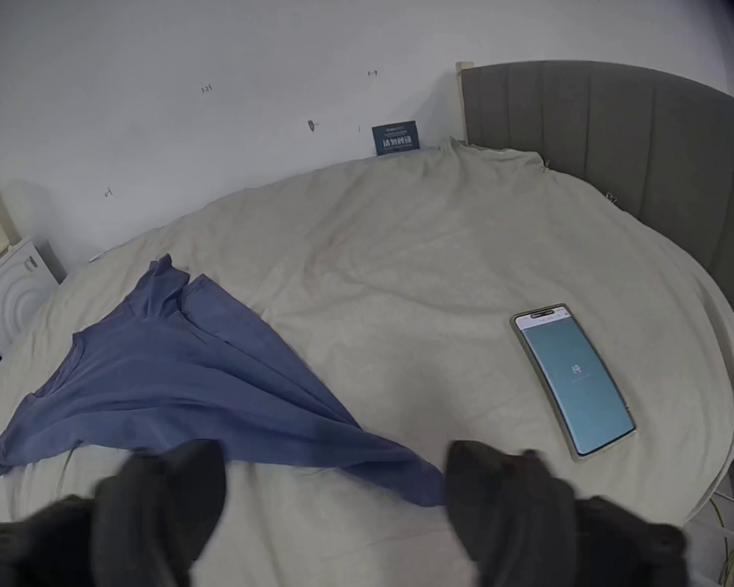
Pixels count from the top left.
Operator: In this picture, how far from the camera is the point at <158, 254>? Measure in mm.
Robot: About 651 mm
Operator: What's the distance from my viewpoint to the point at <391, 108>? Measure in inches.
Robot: About 37.8 in
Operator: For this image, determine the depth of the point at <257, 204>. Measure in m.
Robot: About 0.773 m
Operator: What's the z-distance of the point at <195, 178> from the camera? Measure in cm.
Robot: About 97.1 cm
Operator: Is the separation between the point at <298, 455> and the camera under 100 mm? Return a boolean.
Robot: False
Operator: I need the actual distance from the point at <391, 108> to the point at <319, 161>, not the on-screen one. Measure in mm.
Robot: About 355 mm
